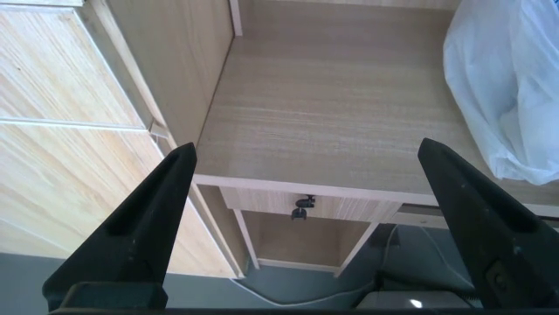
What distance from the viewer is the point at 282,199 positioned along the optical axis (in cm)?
43.4

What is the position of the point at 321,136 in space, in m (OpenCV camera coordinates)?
(0.062, -0.039, 0.417)

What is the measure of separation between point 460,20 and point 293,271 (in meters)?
0.826

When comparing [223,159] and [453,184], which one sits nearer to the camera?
[453,184]

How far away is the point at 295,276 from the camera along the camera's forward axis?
960 millimetres

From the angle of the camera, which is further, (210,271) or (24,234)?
(210,271)

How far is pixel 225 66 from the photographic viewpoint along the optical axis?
498mm

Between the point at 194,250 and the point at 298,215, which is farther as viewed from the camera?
the point at 194,250

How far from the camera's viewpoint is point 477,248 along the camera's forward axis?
0.090 meters

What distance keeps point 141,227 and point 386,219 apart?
0.460 m

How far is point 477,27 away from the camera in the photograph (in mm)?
438

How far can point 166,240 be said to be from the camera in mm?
99

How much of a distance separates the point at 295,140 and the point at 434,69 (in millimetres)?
299

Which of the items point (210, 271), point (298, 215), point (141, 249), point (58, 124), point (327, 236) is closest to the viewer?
point (141, 249)

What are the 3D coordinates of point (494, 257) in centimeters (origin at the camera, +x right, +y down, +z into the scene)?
(6.3, 2.8, 8.3)

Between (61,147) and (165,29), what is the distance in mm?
181

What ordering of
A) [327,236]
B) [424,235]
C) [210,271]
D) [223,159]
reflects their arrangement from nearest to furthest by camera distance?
[223,159], [210,271], [327,236], [424,235]

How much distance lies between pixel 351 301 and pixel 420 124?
70.5cm

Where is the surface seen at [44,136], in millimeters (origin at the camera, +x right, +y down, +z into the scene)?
(-256, -29, 307)

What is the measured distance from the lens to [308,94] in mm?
464

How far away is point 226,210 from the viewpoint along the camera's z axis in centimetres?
58.8

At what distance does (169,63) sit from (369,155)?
0.278 m

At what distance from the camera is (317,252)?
897mm
